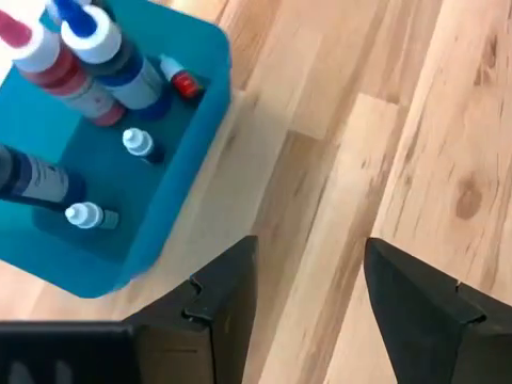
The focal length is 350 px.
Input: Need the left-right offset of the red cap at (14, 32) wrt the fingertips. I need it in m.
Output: Left by 0.152 meters.
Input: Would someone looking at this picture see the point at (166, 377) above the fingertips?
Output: No.
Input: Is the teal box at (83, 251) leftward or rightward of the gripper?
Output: Left.
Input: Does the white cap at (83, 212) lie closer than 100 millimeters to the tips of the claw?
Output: No.
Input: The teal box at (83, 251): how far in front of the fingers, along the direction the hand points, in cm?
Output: 13.6 centimeters.
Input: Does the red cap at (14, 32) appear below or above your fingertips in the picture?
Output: Above.
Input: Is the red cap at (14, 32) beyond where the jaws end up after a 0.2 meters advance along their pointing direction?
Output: No.
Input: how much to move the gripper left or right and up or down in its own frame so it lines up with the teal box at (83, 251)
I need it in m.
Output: Left by 0.166 meters, down by 0.075 meters.
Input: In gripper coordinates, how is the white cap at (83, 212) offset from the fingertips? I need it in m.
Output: Left by 0.147 meters, down by 0.035 meters, forward by 0.117 meters.
